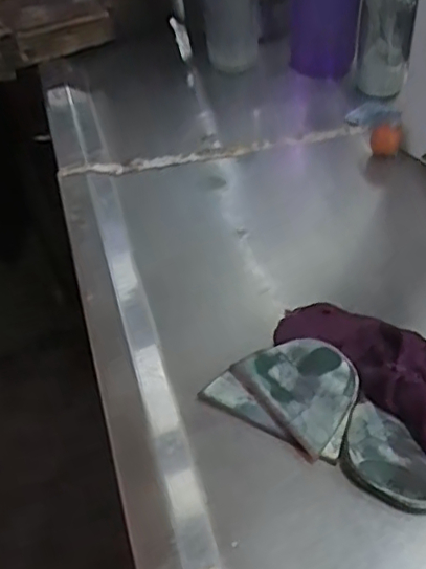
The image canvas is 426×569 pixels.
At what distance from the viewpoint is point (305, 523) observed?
34.8cm

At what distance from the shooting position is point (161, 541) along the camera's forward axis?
0.339 metres

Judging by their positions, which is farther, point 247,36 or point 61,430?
point 61,430

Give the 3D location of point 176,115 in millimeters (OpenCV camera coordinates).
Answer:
(-34, -177, 742)

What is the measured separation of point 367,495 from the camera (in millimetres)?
355

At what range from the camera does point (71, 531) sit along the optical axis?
967 mm

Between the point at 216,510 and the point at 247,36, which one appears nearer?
the point at 216,510

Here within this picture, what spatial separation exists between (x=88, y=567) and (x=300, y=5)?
781 mm

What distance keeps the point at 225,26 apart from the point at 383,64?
172mm

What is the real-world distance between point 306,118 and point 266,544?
1.677ft

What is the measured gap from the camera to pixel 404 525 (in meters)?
0.339

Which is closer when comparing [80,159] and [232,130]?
[80,159]

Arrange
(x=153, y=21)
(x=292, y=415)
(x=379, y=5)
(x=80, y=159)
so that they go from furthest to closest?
1. (x=153, y=21)
2. (x=379, y=5)
3. (x=80, y=159)
4. (x=292, y=415)

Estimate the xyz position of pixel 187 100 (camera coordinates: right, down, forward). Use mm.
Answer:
(-22, -195, 744)

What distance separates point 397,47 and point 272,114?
5.79 inches

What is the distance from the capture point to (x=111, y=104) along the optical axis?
2.410 feet

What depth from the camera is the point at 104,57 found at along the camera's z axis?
0.778 m

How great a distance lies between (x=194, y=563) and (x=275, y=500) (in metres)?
0.059

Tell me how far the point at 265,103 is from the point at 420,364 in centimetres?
41.9

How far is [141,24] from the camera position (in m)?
0.796

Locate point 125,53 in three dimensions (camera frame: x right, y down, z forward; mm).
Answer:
(-91, -251, 785)

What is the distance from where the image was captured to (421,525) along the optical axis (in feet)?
1.107

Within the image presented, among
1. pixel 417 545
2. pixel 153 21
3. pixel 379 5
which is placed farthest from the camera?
pixel 153 21
